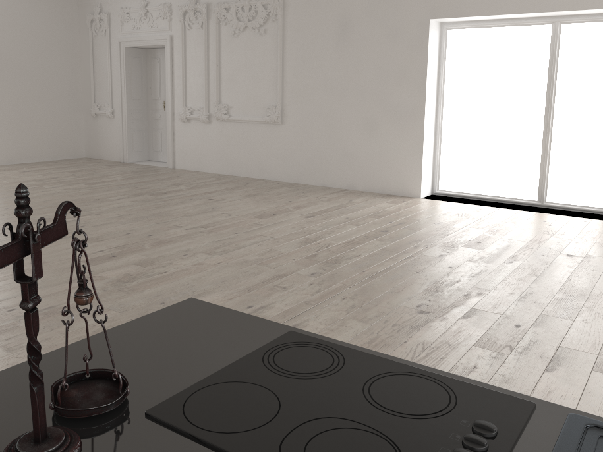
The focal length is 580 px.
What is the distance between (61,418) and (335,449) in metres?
0.54

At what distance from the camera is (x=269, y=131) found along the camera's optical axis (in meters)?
10.1

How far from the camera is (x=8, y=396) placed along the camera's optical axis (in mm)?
1237

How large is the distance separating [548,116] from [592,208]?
1.36 meters

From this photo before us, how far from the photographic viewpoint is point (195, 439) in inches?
43.5

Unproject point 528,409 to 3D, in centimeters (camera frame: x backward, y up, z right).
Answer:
(-122, -37, 46)

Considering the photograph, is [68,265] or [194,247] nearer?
[68,265]

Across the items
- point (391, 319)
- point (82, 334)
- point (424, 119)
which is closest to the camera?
point (82, 334)

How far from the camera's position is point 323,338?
1.56m

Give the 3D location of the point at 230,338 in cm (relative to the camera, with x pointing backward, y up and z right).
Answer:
(-154, -29, -19)

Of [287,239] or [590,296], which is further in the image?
[287,239]

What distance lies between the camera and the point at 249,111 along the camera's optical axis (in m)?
10.3

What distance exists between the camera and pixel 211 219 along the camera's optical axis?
23.0 feet

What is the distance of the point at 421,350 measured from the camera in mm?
3588

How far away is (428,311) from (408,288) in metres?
0.50

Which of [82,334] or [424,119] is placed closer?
[82,334]

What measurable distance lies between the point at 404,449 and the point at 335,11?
874cm

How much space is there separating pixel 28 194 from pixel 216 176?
9767 millimetres

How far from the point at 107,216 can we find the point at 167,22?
17.7 feet

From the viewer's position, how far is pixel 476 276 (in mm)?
5038

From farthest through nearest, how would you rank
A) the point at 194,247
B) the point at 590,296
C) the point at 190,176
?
the point at 190,176, the point at 194,247, the point at 590,296

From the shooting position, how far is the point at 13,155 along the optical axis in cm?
1175

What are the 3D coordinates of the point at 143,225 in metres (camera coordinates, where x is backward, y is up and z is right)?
(-6.66, 0.01, -1.80)
